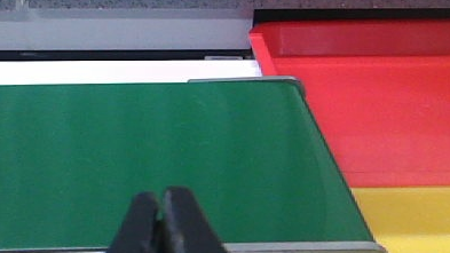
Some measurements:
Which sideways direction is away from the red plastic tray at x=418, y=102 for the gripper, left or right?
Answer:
left
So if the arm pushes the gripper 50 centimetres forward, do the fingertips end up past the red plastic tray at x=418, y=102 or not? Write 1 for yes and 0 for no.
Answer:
1
